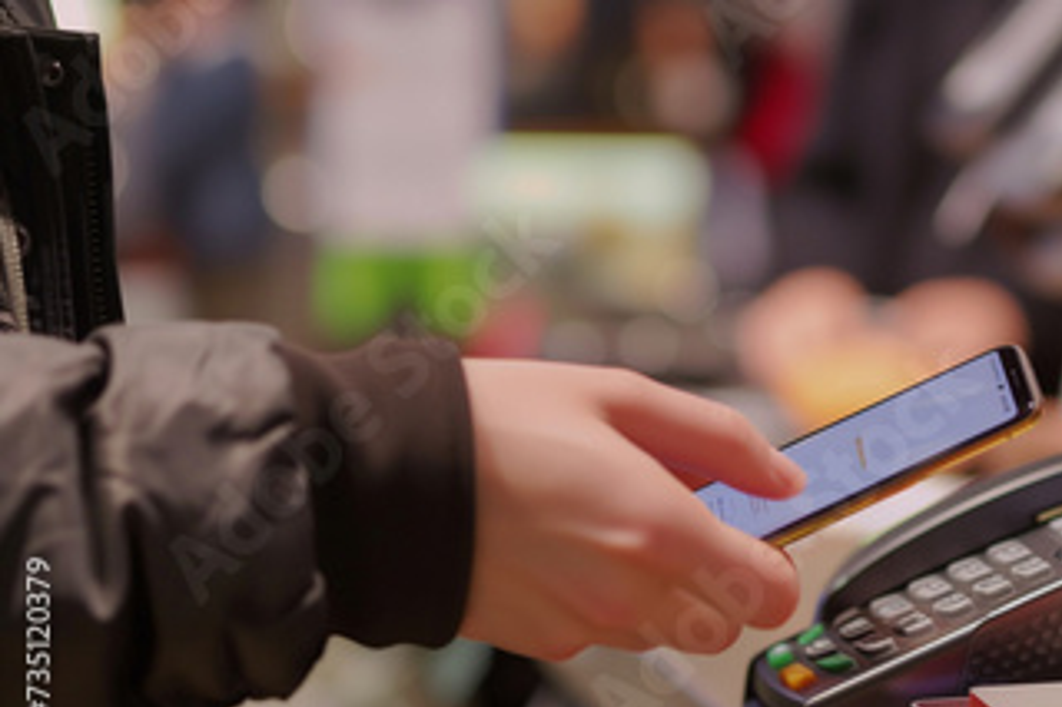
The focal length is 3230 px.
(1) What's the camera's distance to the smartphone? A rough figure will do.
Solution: 81 cm
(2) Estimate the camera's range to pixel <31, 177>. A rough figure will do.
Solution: 90 cm
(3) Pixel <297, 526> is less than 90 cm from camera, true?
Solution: yes
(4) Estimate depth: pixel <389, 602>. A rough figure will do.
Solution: 74 cm
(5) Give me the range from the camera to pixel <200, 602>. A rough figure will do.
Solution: 71 cm
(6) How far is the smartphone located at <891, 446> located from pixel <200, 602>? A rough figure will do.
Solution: 19 cm
